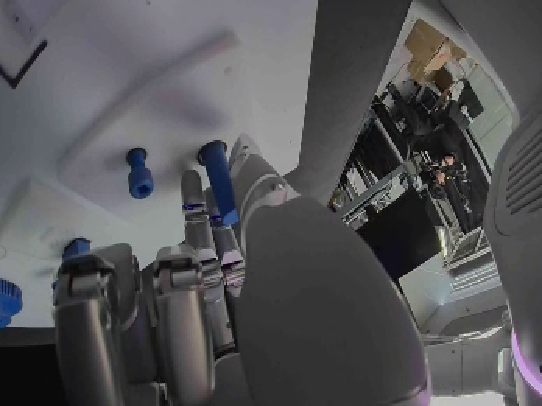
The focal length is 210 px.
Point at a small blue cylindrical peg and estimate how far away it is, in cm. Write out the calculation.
Location: (140, 182)
Edge pixels: (135, 148), (143, 199)
Span in pixels = √((143 − 135)² + (199 − 148)²) = 52 px
Physical span ≈ 2.4 cm
Depth = focal length × physical span ÷ span in pixels = 210 × 2.4 ÷ 52 = 9.7 cm
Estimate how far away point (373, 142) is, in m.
1.257
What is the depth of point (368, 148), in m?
1.310
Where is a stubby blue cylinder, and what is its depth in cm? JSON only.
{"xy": [211, 156], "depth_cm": 12.8}
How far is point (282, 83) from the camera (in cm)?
13.1
